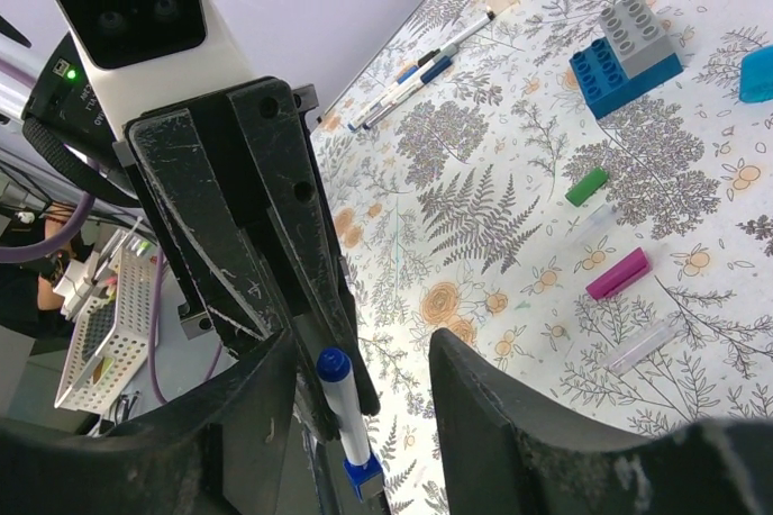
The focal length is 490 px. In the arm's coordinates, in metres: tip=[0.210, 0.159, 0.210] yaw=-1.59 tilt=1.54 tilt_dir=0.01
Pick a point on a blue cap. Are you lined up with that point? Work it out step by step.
Blue cap: at (332, 360)
Going straight down, the gripper lands at: (621, 472)
Gap right in the picture ≈ -0.001 m
Gap up in the picture ≈ -0.012 m, ignoring height (the point only appears above the landing spot because of the viewpoint)
Picture right, in the arm's axes = (cos(yaw), sin(yaw)) = (cos(-1.59), sin(-1.59)) = (-0.019, -1.000)
Picture up, in the arm's axes = (-sin(yaw), cos(yaw)) = (1.000, -0.019)
Move = gap right × picture right + gap up × picture up = -0.001 × (-0.019, -1.000) + (-0.012) × (1.000, -0.019) = (-0.012, 0.001) m
Target = tip + move = (0.210, 0.159) + (-0.012, 0.001) = (0.198, 0.160) m
Distance to move = √((-0.012)² + 0.001²) = 0.012 m
Lined up (within 0.02 m)? 0.012 < 0.02, so yes
